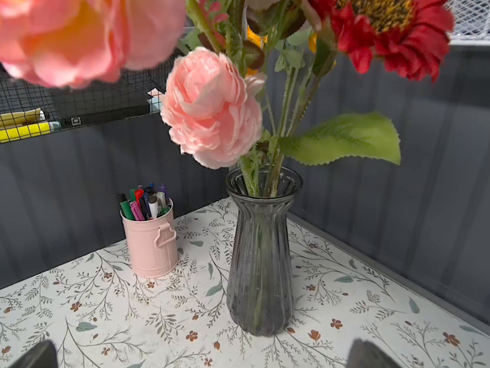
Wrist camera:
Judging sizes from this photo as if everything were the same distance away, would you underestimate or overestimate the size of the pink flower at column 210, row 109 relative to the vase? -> overestimate
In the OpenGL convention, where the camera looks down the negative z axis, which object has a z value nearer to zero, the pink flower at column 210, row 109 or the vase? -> the pink flower
